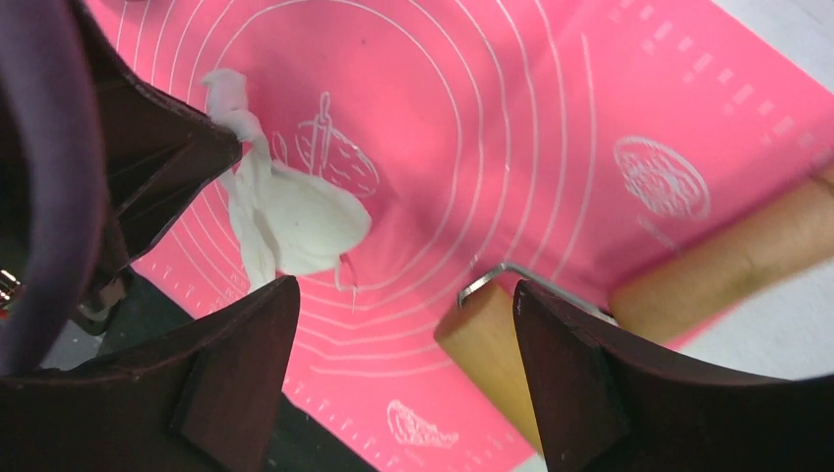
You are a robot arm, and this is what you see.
<question>If you stood beside the camera facing the same way as the lens, which side is the wooden rolling pin at (777, 243) on, left or right?</question>
<answer>Right.</answer>
<question>In a depth map where nearer surfaces are rendered brighter, which of the ragged dough scrap at (299, 218) or the wooden rolling pin at (777, 243) would appear darker?</question>
<answer>The ragged dough scrap.</answer>
<question>Of the gripper's right or left sides in the wrist camera view, which one lacks the wooden rolling pin at (777, 243)?</question>
<answer>Left.</answer>
<question>Could a small rightward step, from the camera's view, help line the gripper up with the ragged dough scrap at (299, 218)?</question>
<answer>No.</answer>
<question>Of the ragged dough scrap at (299, 218) and the wooden rolling pin at (777, 243), is the ragged dough scrap at (299, 218) the one that isn't nearer the camera?</question>
<answer>Yes.</answer>
